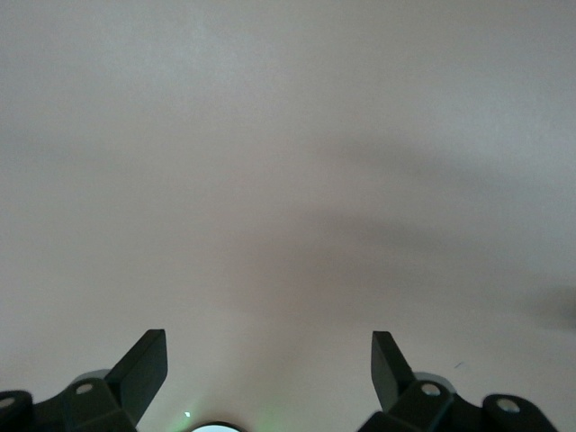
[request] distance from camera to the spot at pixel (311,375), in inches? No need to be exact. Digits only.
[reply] 25
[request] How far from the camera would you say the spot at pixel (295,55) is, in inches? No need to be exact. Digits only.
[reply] 19
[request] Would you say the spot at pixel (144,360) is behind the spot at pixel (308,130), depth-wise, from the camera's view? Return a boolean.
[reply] false
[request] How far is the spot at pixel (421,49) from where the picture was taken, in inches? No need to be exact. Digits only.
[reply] 18
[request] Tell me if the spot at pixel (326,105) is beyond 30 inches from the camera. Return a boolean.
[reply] false
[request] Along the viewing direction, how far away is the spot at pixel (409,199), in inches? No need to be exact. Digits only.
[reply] 21
